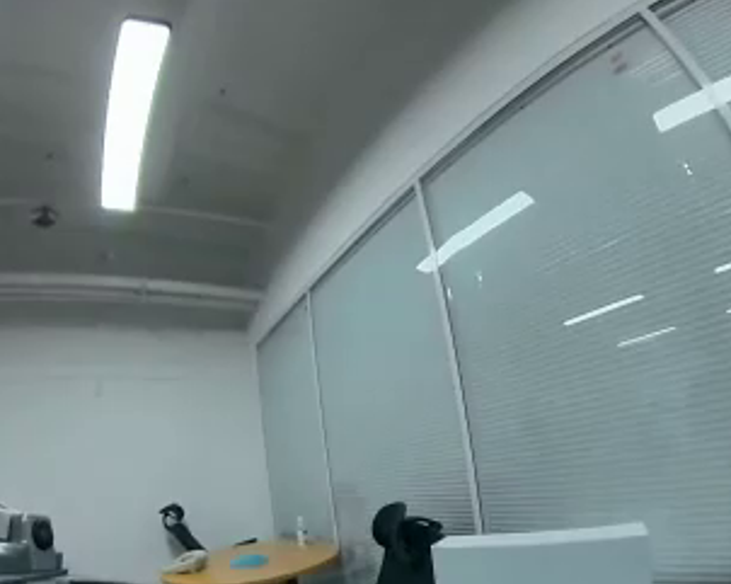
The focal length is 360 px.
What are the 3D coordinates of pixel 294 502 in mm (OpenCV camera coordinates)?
(-537, 1489, 2323)

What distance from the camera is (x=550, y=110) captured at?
126.1 cm

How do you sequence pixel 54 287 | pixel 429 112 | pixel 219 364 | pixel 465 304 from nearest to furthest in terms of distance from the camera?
1. pixel 465 304
2. pixel 429 112
3. pixel 54 287
4. pixel 219 364

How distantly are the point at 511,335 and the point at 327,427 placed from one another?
1.31 metres

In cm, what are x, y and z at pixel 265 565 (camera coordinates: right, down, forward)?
(-51.8, 130.4, 142.5)

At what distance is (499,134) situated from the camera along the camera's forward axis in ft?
4.70

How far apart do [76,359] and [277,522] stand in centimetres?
219.1

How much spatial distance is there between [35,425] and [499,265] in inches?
132.25

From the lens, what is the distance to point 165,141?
2.67 m

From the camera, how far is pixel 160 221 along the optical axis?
305.4 centimetres

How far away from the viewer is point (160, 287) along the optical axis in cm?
277.3

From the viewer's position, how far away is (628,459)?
803 mm

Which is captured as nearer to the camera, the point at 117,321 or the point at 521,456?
the point at 521,456

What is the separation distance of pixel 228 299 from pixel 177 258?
666mm

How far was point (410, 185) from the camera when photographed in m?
1.79

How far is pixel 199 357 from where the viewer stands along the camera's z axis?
3.11 metres

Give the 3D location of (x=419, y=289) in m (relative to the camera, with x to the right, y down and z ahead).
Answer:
(0.236, -0.015, 1.633)

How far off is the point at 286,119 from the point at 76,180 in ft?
5.83

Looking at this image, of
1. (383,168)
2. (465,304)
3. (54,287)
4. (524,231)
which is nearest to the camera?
(524,231)

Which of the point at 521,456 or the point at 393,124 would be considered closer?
the point at 521,456

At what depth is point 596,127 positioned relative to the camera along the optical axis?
1.10m

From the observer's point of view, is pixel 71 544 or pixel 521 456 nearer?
pixel 521 456

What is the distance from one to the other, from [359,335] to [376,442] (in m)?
0.57
